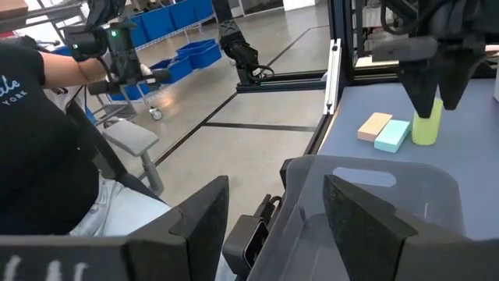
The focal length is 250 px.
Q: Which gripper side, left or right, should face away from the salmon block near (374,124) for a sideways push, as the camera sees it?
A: Left
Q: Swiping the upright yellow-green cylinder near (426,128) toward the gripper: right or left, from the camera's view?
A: Left
